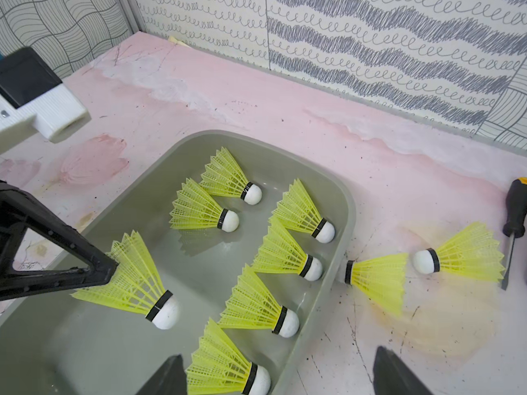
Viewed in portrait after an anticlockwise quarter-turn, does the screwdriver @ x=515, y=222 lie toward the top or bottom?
top

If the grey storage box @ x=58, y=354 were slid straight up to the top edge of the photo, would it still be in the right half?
no

